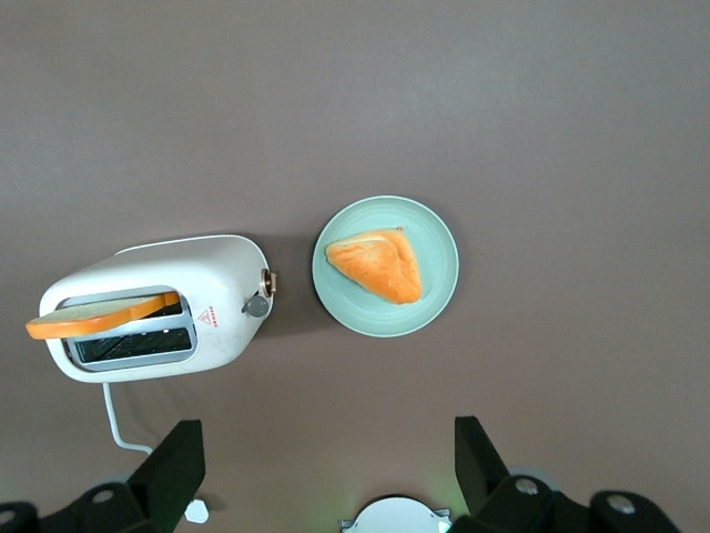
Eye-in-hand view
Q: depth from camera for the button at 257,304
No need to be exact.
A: Looks like 18 inches.
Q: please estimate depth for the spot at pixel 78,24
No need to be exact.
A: The camera is 21 inches from the spot at pixel 78,24.
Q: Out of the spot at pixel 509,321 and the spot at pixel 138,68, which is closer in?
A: The spot at pixel 138,68, it seems.
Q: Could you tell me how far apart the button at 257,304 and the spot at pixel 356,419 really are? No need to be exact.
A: About 12 inches apart.
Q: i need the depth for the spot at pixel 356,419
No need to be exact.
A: It's 26 inches away.
